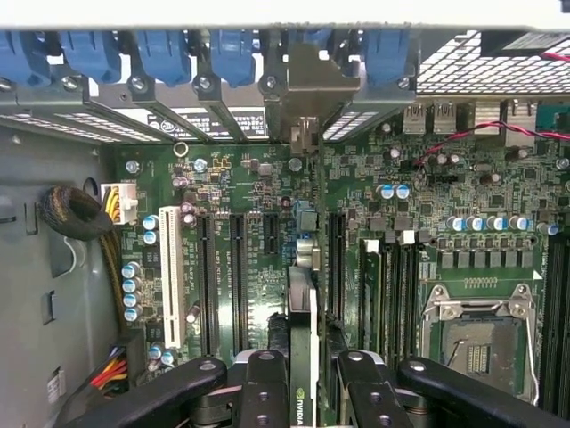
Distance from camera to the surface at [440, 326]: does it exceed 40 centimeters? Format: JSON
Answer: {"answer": false}
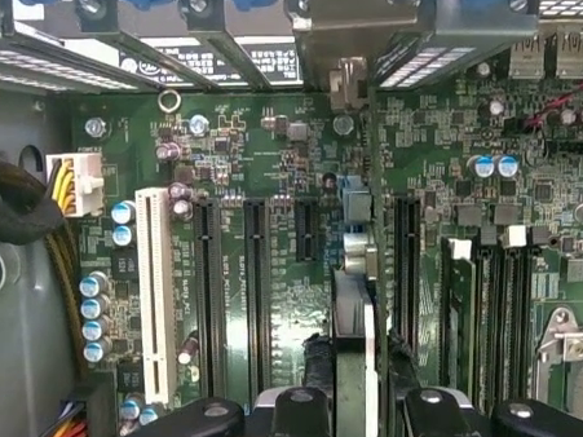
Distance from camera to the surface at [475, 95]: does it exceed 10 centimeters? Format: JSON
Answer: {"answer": true}
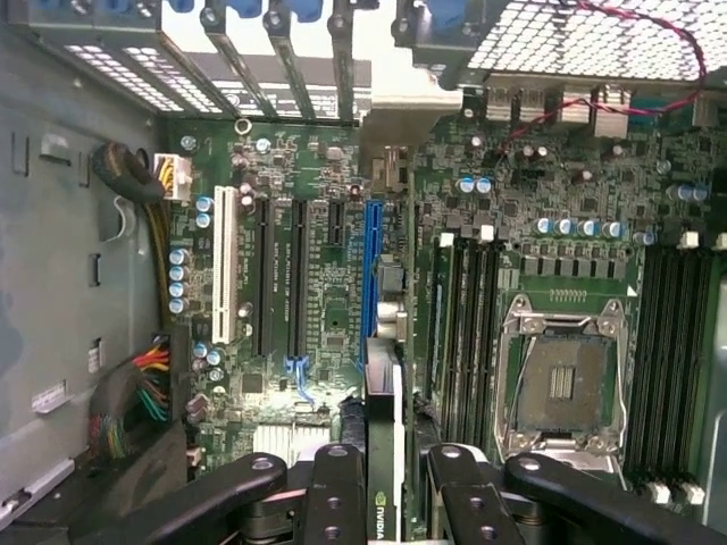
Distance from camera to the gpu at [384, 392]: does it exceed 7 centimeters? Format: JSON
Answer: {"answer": true}
